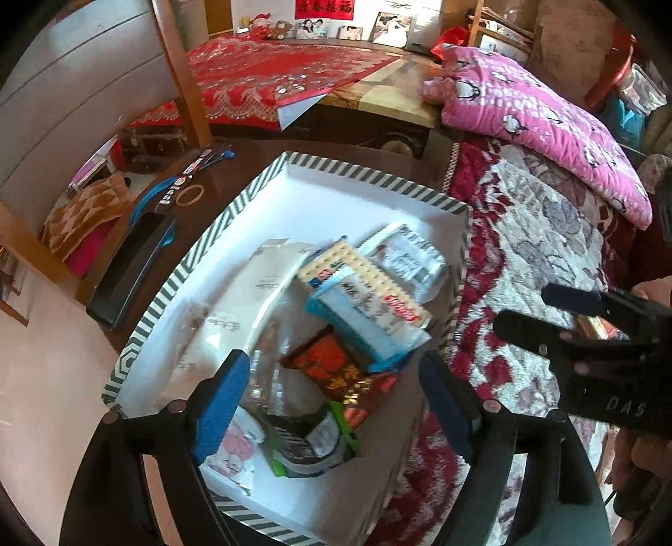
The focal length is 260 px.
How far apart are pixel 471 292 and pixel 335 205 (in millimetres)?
177

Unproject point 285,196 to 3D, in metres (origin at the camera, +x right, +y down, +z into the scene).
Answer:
(-0.057, -0.100, 0.285)

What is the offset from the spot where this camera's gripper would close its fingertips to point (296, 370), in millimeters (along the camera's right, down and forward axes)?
(-29, 31, 56)

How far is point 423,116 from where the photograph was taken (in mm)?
416

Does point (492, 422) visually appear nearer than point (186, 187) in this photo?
Yes

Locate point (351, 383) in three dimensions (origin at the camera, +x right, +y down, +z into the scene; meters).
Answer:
(0.011, 0.064, 0.157)

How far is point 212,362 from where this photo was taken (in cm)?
13.5

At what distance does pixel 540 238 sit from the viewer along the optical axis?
29.3 centimetres

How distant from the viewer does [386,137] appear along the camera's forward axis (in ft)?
1.68

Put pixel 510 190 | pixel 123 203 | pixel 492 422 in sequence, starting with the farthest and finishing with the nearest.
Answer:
pixel 123 203
pixel 510 190
pixel 492 422

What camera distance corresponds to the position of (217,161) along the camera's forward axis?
333 mm

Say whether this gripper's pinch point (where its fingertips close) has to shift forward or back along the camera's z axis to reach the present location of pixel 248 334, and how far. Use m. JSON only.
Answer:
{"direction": "forward", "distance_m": 0.021}

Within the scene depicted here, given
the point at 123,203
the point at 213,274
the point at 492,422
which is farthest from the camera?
the point at 123,203

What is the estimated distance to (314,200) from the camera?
11.10 inches

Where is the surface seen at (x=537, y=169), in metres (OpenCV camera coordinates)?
(0.387, -0.217, 0.344)

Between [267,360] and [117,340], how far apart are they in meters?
0.19

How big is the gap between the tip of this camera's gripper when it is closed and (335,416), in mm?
51

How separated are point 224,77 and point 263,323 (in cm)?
86.1

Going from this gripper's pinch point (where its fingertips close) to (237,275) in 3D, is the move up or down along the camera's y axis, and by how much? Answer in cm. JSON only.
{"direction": "up", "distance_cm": 4.0}

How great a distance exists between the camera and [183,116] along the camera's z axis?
30.1 cm

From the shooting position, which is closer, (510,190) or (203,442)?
(203,442)

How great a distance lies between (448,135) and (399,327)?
459 millimetres

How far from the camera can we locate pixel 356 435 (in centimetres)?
16.5

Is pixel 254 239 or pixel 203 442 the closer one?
pixel 203 442

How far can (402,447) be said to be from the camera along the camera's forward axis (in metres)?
0.15

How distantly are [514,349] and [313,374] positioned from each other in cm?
20.2

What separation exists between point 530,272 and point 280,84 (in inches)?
25.09
